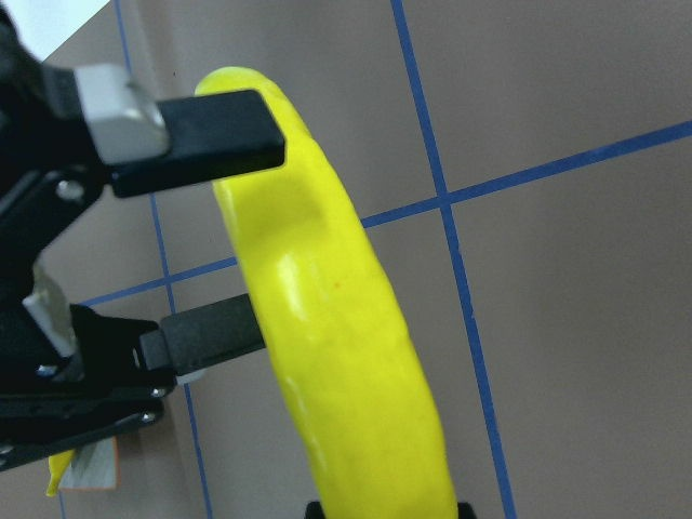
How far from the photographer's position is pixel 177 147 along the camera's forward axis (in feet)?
0.36

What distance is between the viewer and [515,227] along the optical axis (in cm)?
40.6

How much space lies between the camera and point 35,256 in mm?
116

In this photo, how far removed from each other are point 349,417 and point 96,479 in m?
0.70

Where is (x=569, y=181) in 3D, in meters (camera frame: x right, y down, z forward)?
(0.170, -0.059, 0.381)

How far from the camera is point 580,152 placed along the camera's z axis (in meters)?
0.38

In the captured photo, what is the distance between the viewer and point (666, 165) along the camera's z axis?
0.35 m

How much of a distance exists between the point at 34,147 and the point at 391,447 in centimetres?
10.7

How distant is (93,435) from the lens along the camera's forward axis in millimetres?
171

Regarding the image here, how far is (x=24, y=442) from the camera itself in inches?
6.26

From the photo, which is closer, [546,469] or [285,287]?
[285,287]

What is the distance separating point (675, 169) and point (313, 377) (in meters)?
0.33

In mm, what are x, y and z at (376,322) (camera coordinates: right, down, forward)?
(8, 18, 138)

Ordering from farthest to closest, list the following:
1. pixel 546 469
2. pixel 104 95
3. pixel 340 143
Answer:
pixel 340 143 > pixel 546 469 > pixel 104 95

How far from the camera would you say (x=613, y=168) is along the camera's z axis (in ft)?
1.20

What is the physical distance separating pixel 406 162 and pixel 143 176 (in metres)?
0.37

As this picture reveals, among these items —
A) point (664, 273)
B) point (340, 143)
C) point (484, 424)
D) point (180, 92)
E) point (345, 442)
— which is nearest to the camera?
point (345, 442)

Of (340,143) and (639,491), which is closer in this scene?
(639,491)

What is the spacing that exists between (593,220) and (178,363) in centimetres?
32.0

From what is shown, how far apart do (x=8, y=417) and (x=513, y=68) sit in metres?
0.40

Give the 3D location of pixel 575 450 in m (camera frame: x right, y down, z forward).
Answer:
(0.180, 0.151, 0.391)

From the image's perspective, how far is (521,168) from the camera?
40.0cm

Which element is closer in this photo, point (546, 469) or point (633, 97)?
point (633, 97)
